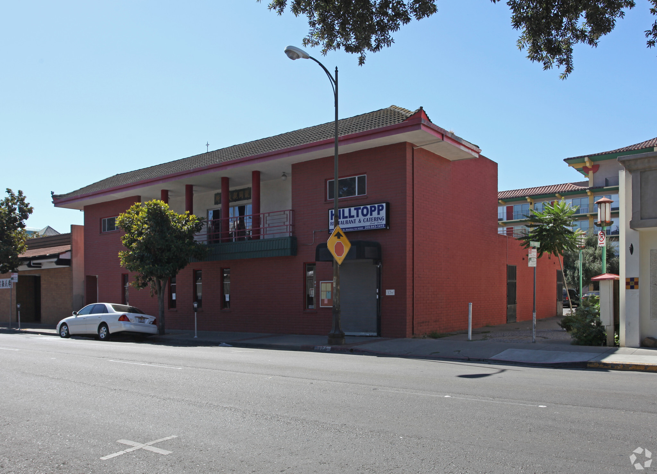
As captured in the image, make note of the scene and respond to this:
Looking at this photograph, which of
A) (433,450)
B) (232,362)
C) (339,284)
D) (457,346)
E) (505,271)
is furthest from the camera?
(505,271)

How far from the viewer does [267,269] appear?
846 inches

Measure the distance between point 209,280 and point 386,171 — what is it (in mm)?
9726

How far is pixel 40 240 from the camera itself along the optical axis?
114ft

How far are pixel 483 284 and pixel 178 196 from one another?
50.1 feet

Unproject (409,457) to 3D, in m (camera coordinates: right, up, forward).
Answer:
(0.75, -2.06, 5.11)

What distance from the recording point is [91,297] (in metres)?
30.2

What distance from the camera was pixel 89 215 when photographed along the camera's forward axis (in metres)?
30.0

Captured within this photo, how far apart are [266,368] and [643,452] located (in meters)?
7.39

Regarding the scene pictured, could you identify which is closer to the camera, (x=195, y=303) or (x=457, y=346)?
(x=457, y=346)

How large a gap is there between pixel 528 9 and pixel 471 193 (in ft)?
41.9

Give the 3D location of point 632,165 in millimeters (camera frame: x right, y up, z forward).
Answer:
(7695, 1799, 13828)

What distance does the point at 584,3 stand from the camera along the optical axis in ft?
30.5

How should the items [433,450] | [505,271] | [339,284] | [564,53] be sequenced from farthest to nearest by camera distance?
[505,271], [339,284], [564,53], [433,450]

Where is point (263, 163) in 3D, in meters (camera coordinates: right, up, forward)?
(-2.48, 2.81, 20.86)

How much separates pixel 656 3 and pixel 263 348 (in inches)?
523

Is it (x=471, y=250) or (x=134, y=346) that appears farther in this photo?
(x=471, y=250)

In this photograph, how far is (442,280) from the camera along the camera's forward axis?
64.3ft

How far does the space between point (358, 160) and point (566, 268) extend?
120 feet

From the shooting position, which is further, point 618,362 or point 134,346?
point 134,346

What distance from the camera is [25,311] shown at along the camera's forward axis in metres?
34.1

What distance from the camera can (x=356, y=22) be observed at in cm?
971

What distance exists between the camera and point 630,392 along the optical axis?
27.1ft
